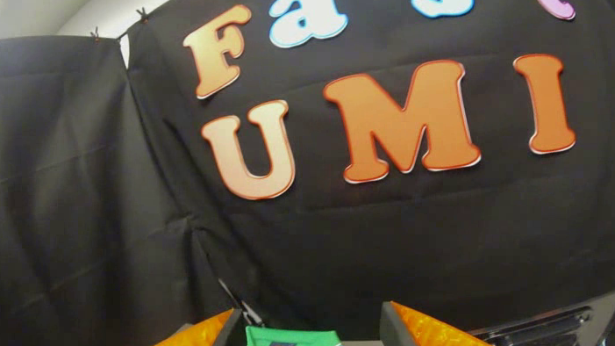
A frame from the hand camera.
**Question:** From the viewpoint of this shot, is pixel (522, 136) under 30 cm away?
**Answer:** No.

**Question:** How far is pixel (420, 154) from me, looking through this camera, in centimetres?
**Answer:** 72.2

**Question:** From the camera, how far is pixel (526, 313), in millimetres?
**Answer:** 661

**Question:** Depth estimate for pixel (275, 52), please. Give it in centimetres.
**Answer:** 82.3

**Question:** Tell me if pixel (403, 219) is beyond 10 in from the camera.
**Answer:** Yes.

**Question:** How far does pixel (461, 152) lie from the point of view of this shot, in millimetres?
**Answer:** 679

